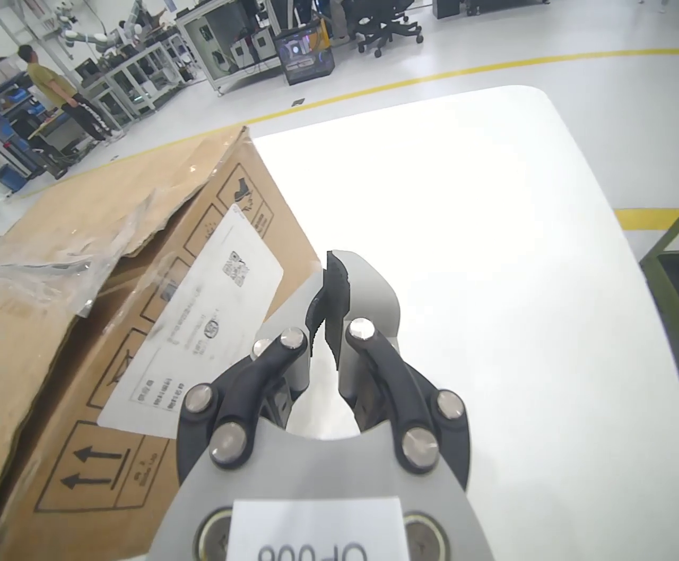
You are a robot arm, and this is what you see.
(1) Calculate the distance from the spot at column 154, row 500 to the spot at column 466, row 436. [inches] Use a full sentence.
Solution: The distance of the spot at column 154, row 500 from the spot at column 466, row 436 is about 5.9 in.
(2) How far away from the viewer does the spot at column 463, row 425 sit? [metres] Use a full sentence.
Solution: The camera is separated from the spot at column 463, row 425 by 0.063 m.
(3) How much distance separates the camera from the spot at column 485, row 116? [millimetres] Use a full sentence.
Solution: From the lens, the spot at column 485, row 116 is about 353 mm away.
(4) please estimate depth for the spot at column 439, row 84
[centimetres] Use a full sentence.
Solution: The spot at column 439, row 84 sits 166.0 cm from the camera.
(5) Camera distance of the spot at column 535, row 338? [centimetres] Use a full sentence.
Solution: The camera is separated from the spot at column 535, row 338 by 18.3 cm.
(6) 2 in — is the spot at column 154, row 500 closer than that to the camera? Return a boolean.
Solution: False
